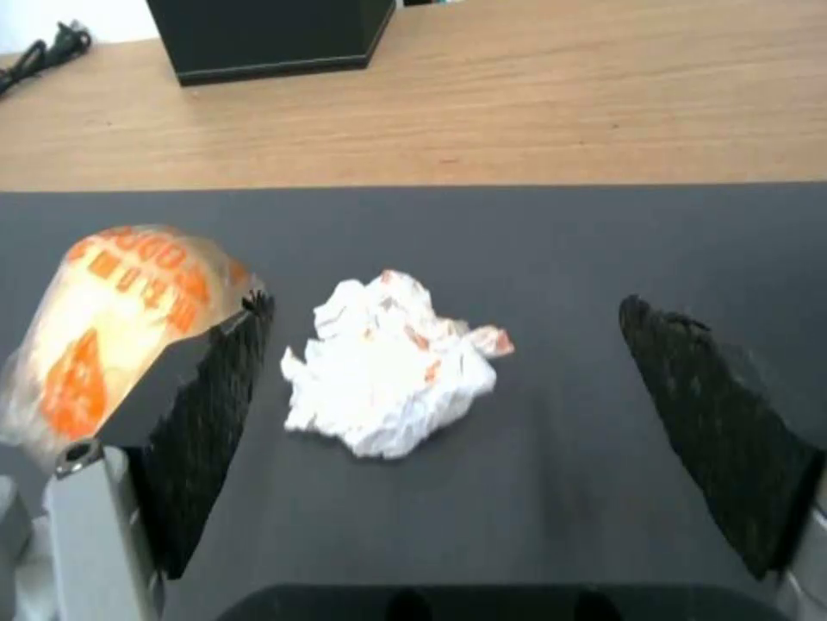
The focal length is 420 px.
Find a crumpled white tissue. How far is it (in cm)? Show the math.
Pixel: (393, 363)
Opposite edges: (316, 334), (461, 417)
Apparent size = sqrt((461 - 316)**2 + (417 - 334)**2) = 167 px
True size ~ 6.5 cm
Depth = focal length * true size / apparent size = 420 * 6.5 / 167 = 16.3 cm
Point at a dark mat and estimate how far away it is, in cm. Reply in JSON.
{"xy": [533, 248], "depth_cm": 21.2}
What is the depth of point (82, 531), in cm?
6.2
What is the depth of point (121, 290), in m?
0.16
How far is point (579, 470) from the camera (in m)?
0.15
